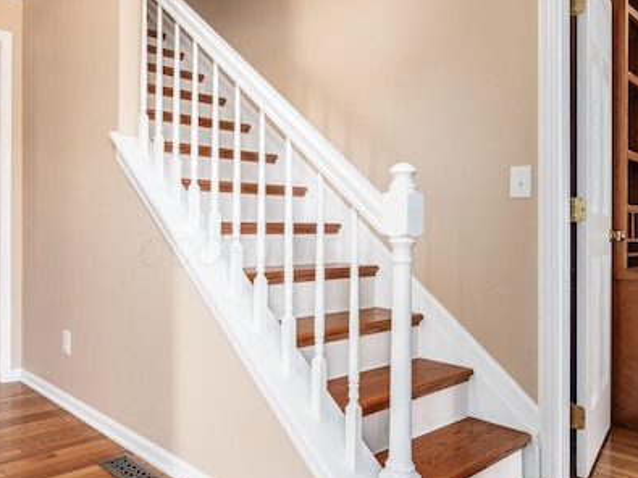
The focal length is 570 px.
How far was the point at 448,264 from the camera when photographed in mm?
2431

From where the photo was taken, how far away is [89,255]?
258cm

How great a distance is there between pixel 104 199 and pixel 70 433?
107 cm

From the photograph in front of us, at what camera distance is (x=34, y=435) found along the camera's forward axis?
239 centimetres

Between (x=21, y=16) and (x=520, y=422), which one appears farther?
(x=21, y=16)

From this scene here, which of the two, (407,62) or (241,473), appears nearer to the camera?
(241,473)

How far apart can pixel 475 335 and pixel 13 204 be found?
261cm

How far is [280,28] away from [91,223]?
146 centimetres

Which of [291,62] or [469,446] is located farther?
[291,62]

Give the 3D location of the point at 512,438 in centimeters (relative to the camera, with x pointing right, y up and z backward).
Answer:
(67, -70, -211)

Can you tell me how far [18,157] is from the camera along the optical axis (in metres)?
3.20

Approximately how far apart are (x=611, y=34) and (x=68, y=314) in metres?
2.83

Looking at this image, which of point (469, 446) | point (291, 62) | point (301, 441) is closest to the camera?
point (301, 441)

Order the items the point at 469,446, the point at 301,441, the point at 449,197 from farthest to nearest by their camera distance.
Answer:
1. the point at 449,197
2. the point at 469,446
3. the point at 301,441

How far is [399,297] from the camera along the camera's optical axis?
150cm

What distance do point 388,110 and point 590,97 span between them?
768 millimetres

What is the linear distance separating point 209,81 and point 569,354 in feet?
8.15

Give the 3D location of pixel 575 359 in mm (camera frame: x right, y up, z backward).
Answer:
(944, -451, -2280)

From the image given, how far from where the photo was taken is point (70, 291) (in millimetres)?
2731

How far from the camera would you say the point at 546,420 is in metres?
2.15

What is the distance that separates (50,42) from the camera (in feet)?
9.64

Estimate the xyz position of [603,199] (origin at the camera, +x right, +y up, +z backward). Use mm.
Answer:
(1144, 160, -2526)

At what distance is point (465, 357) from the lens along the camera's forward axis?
92.5 inches
